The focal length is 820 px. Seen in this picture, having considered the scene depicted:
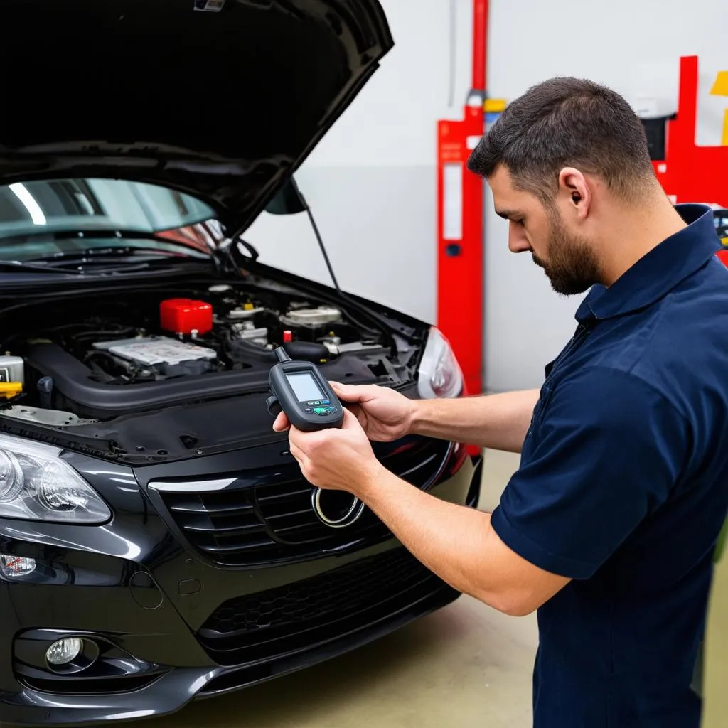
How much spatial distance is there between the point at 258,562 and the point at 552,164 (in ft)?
3.39

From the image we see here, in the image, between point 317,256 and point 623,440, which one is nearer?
point 623,440

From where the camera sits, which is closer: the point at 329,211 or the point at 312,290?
the point at 312,290

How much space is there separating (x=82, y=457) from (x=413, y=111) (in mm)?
3490

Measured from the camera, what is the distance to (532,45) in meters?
4.32

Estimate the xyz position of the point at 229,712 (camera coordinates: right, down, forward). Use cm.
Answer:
(-33, 84, 198)

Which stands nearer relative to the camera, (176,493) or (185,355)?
(176,493)

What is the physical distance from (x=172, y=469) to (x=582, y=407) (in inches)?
36.8

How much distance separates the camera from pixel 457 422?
1.72 m

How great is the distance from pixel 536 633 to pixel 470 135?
2.84 meters

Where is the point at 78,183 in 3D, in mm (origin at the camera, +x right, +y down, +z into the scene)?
(-877, -554, 2521)

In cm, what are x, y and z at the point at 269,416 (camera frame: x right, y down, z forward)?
(-21, 12, 186)

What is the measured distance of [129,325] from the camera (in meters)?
2.51

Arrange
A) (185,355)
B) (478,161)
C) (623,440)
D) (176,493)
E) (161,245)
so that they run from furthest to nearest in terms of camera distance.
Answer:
(161,245) → (185,355) → (176,493) → (478,161) → (623,440)

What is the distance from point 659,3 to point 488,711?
320 cm

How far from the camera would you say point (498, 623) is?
2418 mm

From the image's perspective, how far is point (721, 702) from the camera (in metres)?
0.56

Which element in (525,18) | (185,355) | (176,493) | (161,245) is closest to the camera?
(176,493)

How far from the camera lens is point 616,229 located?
1.11 metres

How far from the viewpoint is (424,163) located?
4.70m

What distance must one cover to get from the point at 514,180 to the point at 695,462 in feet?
1.47

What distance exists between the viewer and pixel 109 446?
169cm

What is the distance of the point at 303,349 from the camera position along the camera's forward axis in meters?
2.22
